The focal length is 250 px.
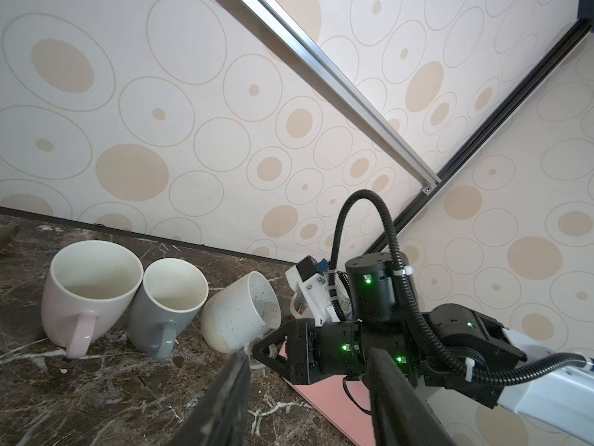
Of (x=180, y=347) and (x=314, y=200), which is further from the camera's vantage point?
(x=314, y=200)

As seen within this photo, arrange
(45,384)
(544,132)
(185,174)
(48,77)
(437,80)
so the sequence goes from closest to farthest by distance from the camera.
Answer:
(45,384) → (48,77) → (185,174) → (437,80) → (544,132)

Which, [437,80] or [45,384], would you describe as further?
[437,80]

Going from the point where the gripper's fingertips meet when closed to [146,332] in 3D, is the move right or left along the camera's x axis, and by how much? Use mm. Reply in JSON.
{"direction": "left", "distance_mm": 190}

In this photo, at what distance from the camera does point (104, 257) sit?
31.2 cm

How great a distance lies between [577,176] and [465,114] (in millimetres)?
298

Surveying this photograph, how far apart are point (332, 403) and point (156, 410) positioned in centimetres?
29.9

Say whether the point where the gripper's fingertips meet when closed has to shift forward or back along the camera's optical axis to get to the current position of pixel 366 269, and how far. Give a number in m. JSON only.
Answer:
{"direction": "forward", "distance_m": 0.168}

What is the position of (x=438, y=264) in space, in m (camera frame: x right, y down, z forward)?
(0.452, 0.122, 0.769)

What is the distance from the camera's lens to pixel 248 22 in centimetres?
37.6

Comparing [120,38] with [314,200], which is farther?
[314,200]

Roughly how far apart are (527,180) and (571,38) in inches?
14.42

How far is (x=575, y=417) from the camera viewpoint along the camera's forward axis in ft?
0.677

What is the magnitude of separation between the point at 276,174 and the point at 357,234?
400 millimetres

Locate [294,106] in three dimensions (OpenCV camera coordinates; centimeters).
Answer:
(-0.2, -21.1, 48.4)

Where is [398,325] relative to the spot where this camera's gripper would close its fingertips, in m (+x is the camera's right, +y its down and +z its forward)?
(0.104, 0.051, 0.165)

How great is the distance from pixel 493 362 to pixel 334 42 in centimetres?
48.1

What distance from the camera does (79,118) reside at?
0.375 metres

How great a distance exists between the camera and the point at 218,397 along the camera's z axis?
6.9cm

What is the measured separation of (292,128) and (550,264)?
0.695 metres

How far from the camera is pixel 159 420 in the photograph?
305 mm

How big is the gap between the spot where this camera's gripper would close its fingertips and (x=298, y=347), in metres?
0.217

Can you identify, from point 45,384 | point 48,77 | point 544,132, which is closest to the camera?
point 45,384

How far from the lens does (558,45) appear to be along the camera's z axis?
2.096 ft

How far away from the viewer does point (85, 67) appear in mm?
344

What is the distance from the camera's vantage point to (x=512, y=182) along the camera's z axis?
2.208ft

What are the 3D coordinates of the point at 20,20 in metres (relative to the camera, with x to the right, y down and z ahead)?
(-0.315, -0.216, 0.300)
